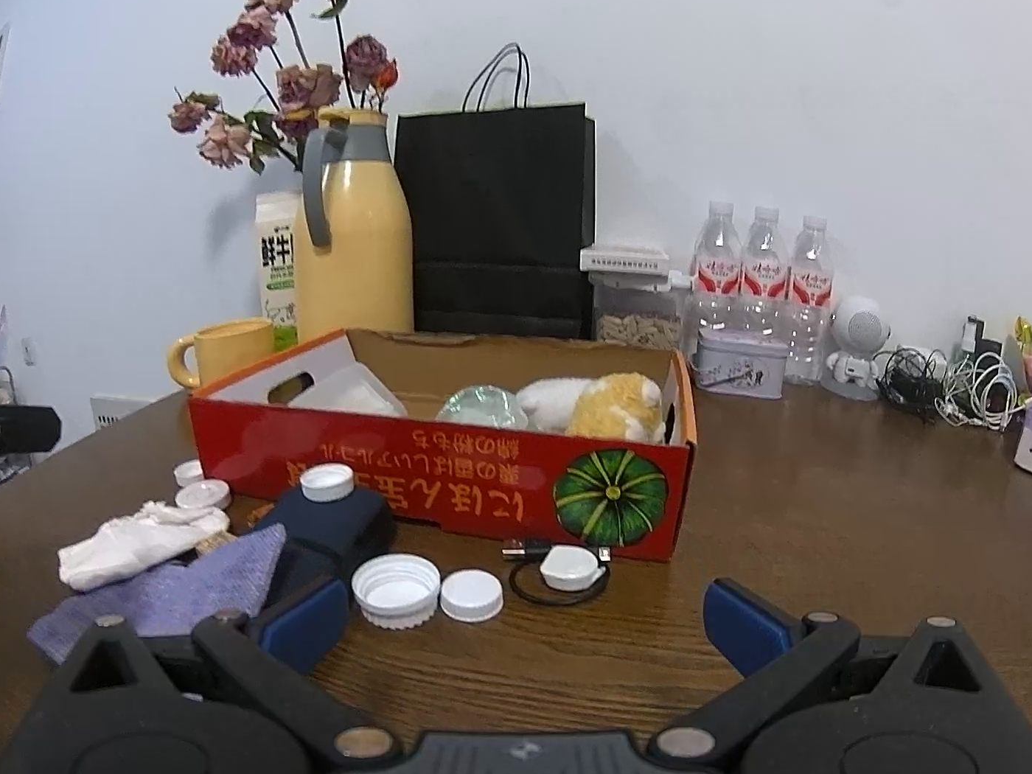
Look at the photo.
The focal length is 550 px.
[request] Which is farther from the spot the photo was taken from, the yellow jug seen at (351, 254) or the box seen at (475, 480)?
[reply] The yellow jug.
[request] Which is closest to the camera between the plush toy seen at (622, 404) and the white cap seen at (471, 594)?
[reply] The white cap.
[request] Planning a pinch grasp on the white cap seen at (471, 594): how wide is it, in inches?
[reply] 1.1 inches.
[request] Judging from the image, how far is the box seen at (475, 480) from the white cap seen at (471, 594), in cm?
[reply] 6.7 centimetres.
